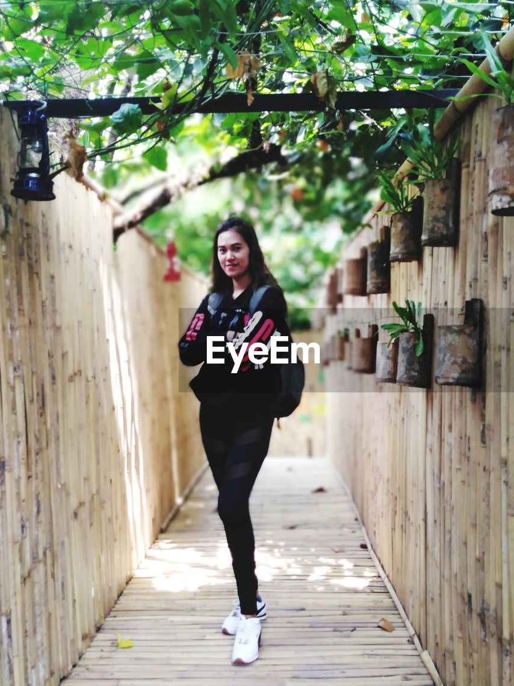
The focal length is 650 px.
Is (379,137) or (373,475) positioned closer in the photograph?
(379,137)

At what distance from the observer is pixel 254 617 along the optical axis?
2339 millimetres

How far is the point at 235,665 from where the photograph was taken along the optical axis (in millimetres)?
2177

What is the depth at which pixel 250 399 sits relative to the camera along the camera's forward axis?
2319 mm

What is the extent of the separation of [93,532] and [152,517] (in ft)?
3.80

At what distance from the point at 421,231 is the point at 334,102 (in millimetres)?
625

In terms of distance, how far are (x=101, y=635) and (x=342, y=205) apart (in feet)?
12.4

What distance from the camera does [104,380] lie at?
2784 millimetres

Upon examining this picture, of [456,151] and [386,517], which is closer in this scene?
[456,151]

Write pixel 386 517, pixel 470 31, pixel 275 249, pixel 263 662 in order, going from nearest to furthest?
pixel 470 31
pixel 263 662
pixel 386 517
pixel 275 249

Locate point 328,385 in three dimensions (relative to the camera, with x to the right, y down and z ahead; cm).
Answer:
(80, 47, 721)

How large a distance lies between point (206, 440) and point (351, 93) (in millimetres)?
1290

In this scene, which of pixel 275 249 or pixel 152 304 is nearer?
pixel 152 304

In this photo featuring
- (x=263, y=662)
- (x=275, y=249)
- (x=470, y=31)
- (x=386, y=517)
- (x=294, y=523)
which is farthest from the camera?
(x=275, y=249)

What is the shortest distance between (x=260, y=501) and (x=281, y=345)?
2592mm

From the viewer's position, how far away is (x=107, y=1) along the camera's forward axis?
1713 mm

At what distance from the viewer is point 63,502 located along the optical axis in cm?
215

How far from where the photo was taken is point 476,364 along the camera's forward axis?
5.61 feet

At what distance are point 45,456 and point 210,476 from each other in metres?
4.28

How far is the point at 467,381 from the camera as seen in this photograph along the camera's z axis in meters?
1.72

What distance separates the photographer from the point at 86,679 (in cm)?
210

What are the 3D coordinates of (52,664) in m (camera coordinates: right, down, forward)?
(-0.63, 0.99, 2.00)

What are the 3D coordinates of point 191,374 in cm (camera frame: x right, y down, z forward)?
(-60, 29, 594)
